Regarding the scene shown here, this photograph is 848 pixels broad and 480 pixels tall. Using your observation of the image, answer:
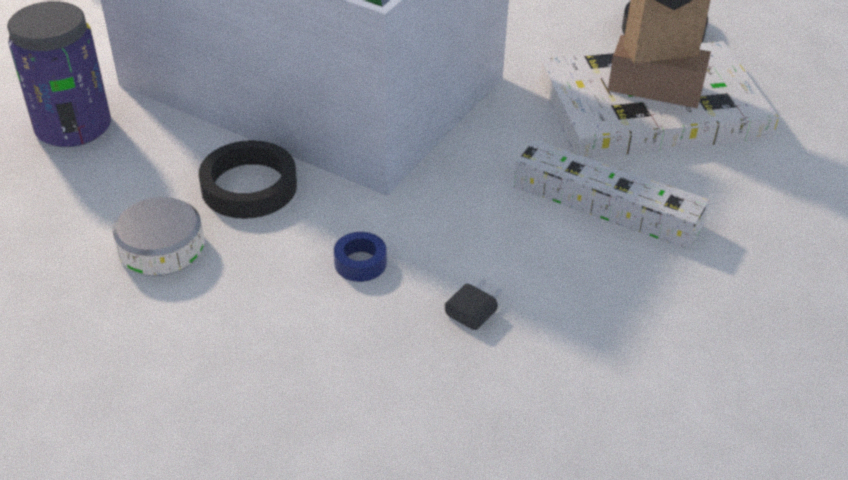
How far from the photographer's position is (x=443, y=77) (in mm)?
1143

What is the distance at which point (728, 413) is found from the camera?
924mm

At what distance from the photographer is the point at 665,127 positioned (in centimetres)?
117.6

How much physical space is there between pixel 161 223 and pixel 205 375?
177 mm

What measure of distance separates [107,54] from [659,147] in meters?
0.68

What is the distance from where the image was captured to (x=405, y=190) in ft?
3.73

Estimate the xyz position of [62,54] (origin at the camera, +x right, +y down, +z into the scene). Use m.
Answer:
(-0.373, -0.192, 1.100)

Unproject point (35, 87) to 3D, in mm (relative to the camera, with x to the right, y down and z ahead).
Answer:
(-409, -161, 1122)

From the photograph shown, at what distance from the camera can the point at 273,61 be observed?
1.10 meters

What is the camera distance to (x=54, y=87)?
3.677ft

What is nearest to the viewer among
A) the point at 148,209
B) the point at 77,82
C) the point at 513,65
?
the point at 148,209

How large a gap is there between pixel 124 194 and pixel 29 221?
98 millimetres

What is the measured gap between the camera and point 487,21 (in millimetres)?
1190

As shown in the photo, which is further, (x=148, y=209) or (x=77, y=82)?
(x=77, y=82)

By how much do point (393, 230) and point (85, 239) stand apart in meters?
0.31

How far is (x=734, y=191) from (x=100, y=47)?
783mm

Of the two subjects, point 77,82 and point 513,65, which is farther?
point 513,65

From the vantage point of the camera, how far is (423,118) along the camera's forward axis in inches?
44.78

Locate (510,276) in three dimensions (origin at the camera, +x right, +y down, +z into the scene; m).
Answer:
(0.085, 0.036, 1.043)

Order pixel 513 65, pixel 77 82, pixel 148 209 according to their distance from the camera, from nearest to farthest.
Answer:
pixel 148 209 → pixel 77 82 → pixel 513 65

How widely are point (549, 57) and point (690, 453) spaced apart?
600 millimetres

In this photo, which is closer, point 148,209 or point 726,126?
point 148,209

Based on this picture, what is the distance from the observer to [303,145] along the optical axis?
45.42 inches
